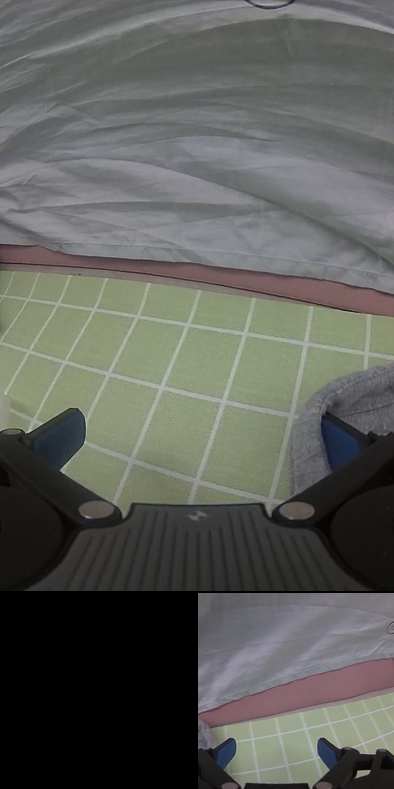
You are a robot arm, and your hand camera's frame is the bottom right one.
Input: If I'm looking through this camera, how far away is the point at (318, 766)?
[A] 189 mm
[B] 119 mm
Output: [A]
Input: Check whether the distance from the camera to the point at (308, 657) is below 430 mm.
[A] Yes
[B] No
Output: [A]
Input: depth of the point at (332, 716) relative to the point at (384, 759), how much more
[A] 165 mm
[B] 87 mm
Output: [A]
